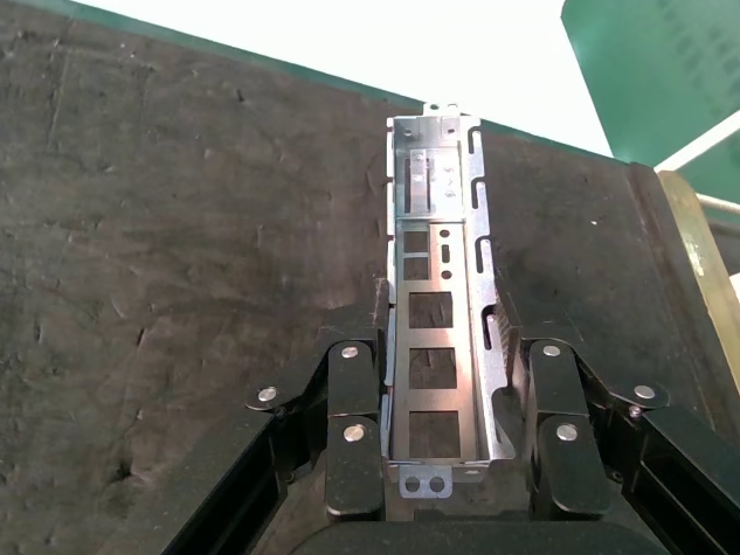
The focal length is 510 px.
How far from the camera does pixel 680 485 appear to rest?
0.290ft

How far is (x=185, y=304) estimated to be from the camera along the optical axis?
175mm

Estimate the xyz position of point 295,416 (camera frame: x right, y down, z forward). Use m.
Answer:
(-0.015, 0.029, 0.108)

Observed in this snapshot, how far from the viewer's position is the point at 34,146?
176 millimetres

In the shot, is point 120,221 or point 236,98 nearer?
point 120,221

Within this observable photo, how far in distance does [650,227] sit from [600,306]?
0.09m

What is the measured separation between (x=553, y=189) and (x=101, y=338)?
0.24 metres

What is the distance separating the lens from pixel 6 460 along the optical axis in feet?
0.45

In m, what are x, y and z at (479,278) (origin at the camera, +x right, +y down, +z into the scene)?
(0.036, 0.000, 0.163)

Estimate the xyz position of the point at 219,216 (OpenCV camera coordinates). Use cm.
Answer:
(-5.5, -2.2, 19.3)

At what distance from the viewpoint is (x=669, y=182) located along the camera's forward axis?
33.9cm

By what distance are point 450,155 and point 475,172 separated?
0.01m

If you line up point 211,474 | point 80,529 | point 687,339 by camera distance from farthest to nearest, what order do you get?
1. point 687,339
2. point 80,529
3. point 211,474

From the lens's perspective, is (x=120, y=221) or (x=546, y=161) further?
(x=546, y=161)

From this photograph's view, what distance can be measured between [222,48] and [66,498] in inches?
7.18

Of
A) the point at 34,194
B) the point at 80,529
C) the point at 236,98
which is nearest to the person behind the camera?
the point at 80,529

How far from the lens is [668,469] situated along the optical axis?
0.299 ft

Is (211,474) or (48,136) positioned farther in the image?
(48,136)

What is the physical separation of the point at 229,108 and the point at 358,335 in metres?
0.13

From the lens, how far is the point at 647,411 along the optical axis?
9.9cm

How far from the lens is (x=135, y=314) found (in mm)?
166

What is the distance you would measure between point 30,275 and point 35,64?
0.266 feet

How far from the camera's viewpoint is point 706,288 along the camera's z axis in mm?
306
